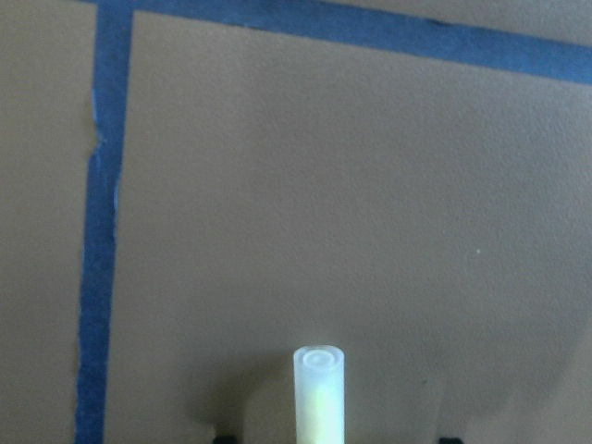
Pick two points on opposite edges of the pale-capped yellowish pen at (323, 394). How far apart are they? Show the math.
Real span ≈ 1.6 cm
Edge pixels: (295, 394), (344, 394)
Span in pixels = 344 - 295 = 49 px
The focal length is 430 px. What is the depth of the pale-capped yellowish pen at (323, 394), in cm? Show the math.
Distance from the camera = focal length × real span / span in pixels = 430 × 1.6 / 49 = 14.0 cm
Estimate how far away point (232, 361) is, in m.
0.141
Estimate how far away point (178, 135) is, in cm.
12.6
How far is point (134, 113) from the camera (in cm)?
12.5
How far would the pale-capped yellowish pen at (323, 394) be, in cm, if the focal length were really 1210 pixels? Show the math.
Distance from the camera = focal length × real span / span in pixels = 1210 × 1.6 / 49 = 39.5 cm
